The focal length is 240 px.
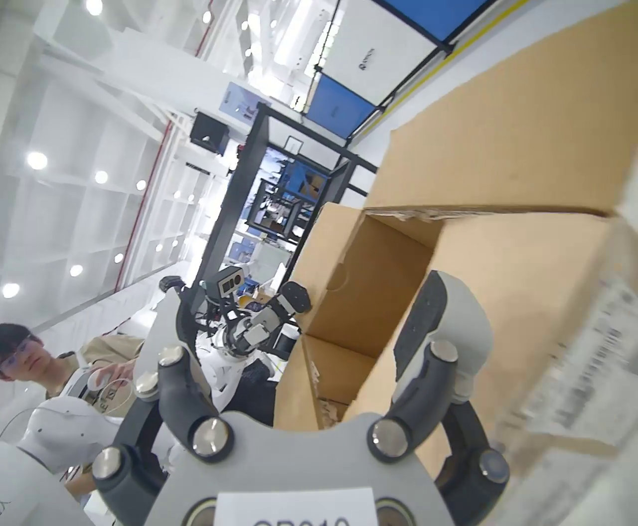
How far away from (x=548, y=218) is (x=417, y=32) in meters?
2.991

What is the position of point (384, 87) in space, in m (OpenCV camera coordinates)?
(0.915, -2.184, 2.902)

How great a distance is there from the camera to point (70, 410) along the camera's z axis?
43.9cm

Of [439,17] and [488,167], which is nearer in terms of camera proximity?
[488,167]

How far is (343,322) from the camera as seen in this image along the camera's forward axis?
1.377 ft

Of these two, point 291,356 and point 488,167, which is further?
point 291,356

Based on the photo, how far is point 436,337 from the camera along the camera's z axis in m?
0.074

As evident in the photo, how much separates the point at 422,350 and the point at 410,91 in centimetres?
338.7

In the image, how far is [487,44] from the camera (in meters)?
1.566

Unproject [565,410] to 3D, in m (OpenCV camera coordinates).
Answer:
(0.118, 0.068, 0.099)

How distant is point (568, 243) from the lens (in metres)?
0.101

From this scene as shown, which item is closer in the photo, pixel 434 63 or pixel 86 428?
pixel 86 428

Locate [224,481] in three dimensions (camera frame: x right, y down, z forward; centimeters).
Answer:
(-2.1, 5.3, 5.6)

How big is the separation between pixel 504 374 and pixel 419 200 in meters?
0.166

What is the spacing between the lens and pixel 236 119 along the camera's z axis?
355.4cm

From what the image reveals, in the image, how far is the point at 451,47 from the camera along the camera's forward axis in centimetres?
203.8

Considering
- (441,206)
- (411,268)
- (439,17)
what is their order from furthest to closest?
(439,17) > (411,268) > (441,206)

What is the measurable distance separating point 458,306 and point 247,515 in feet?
0.260

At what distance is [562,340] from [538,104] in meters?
0.137

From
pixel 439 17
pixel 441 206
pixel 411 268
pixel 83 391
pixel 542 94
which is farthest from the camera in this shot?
pixel 439 17

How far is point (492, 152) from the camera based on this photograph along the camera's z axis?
0.159 m

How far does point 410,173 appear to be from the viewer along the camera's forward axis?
10.33 inches

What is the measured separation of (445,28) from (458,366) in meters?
2.987
